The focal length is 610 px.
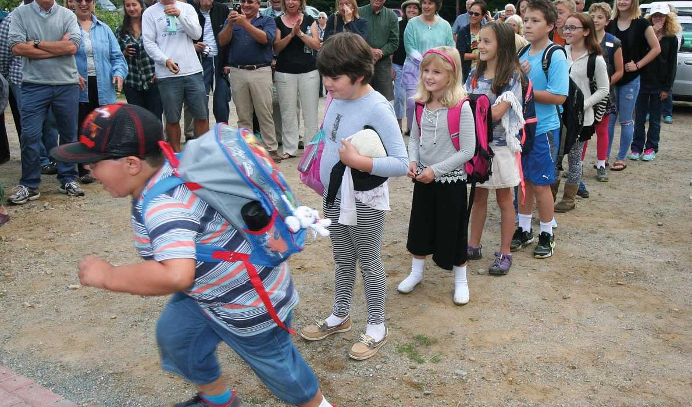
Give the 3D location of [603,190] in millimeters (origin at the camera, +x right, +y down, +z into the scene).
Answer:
(2922, -142, 6879)

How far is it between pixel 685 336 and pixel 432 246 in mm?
1672

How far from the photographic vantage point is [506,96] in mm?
4223

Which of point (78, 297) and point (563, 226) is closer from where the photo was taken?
point (78, 297)

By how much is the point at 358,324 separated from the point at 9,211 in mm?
4074

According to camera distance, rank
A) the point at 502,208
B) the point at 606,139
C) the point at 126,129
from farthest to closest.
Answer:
the point at 606,139, the point at 502,208, the point at 126,129

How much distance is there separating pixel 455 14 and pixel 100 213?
2761 cm

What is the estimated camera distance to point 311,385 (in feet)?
8.45

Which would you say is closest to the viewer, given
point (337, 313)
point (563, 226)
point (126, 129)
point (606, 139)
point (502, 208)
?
point (126, 129)

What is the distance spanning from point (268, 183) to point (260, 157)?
10cm

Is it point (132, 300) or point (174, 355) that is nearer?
point (174, 355)

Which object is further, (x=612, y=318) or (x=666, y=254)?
(x=666, y=254)

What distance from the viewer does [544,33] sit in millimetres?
4621

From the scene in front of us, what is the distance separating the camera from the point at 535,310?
4.16 metres

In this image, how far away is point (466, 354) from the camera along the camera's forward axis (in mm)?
3629

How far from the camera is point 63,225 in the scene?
5707 mm

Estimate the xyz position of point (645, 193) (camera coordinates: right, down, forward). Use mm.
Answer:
(3352, -114, 6789)

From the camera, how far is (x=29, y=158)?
6.23 meters

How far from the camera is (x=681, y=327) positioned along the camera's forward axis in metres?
3.90

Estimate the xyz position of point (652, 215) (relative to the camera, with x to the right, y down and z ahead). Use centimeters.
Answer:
(306, 12, 607)

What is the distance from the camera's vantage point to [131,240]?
17.6 feet

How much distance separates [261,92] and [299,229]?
218 inches

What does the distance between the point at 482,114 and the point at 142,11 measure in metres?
5.67
